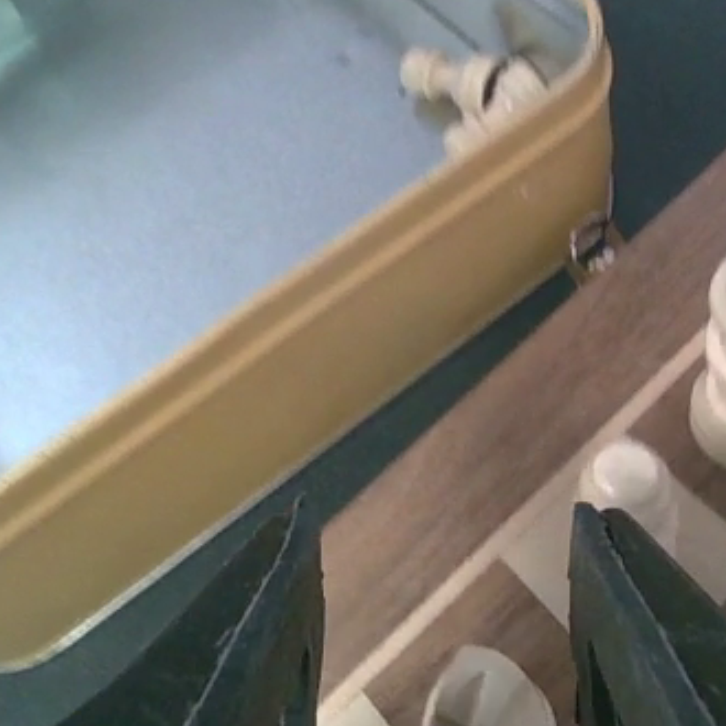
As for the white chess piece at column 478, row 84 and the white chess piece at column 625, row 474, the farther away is the white chess piece at column 478, row 84.
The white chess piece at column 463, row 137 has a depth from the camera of 208 mm.
